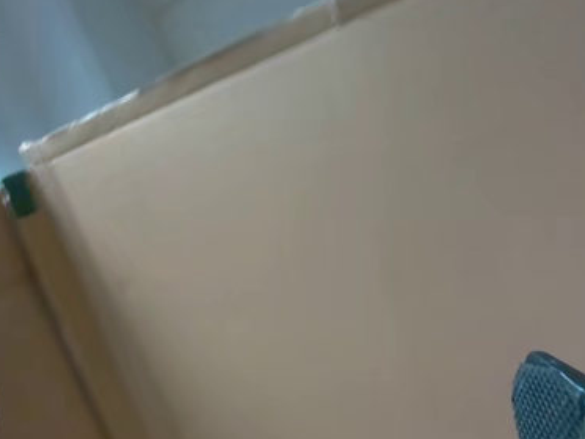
- From where the camera stands, is the surface at (289, 83) or the surface at (102, 76) closer? Answer in a sentence.
- The surface at (289, 83) is closest.
- Which has more distance from the camera: the surface at (366, 367) or the surface at (113, 279)? Tell me briefly.
- The surface at (113, 279), I'd say.
- need distance the surface at (113, 279) to the surface at (229, 33)
Tell me briefly.
- 187.2 cm or so.
